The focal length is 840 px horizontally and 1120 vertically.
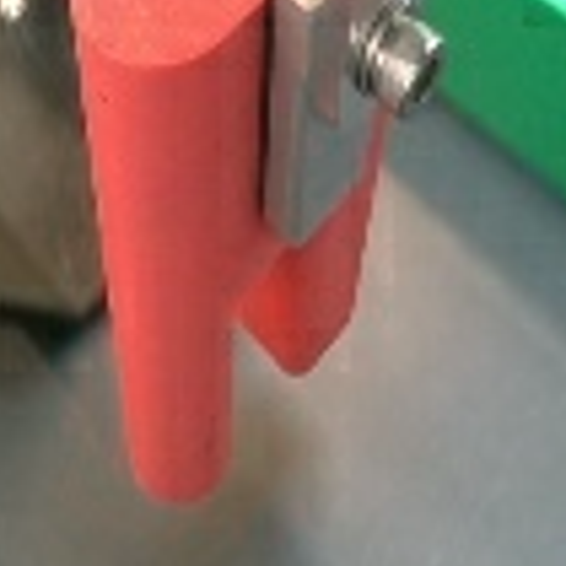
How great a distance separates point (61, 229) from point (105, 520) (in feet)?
0.242

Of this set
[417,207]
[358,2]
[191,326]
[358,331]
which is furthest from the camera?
[417,207]

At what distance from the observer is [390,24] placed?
0.119 metres

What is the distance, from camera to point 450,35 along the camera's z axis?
0.951ft

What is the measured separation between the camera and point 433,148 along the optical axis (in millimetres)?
293

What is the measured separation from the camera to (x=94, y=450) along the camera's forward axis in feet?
0.766

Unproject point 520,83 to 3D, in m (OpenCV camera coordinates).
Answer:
(0.076, -0.048, 0.278)

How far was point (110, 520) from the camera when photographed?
22.4 cm

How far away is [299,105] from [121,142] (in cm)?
2.7

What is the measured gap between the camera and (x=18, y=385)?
0.790 ft

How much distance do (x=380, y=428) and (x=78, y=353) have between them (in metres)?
0.090

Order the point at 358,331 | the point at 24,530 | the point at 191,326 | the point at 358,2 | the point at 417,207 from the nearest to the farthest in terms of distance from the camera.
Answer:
1. the point at 358,2
2. the point at 191,326
3. the point at 24,530
4. the point at 358,331
5. the point at 417,207

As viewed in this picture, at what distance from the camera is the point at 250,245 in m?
0.152

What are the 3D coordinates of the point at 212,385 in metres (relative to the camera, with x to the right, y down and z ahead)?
(-0.014, 0.015, 0.168)

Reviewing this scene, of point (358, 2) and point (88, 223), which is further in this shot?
point (88, 223)

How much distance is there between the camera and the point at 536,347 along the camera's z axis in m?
0.259

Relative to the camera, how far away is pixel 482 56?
0.934 ft

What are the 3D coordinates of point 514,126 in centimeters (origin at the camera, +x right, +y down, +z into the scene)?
(7.6, -3.9, 28.7)

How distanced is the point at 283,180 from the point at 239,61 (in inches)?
0.84

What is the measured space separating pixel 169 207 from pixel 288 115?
0.070 ft

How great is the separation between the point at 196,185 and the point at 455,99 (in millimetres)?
188

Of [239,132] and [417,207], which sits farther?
[417,207]

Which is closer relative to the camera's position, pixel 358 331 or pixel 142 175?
pixel 142 175
